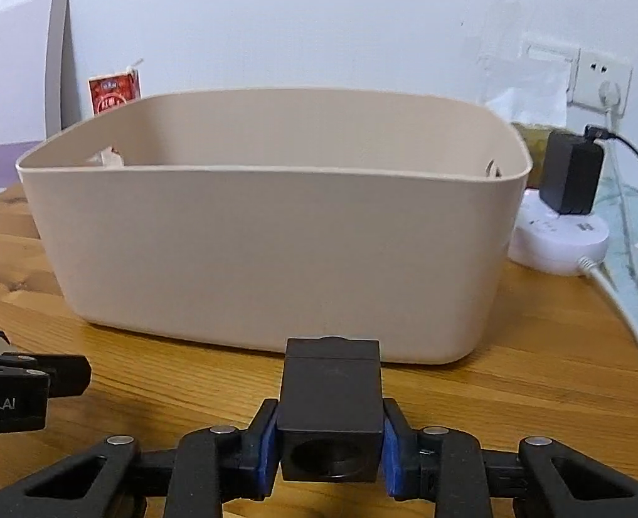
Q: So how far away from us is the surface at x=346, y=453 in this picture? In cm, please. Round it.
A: 12 centimeters
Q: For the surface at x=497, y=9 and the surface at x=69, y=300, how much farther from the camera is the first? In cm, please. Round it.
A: 29 centimeters
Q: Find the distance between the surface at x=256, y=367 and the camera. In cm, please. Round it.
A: 26 centimeters
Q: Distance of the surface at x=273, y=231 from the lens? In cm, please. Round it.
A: 21 centimeters
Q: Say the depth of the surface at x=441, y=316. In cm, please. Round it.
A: 23 centimeters
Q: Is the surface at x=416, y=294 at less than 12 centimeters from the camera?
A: nope
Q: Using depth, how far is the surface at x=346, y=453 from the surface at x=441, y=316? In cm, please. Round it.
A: 12 centimeters
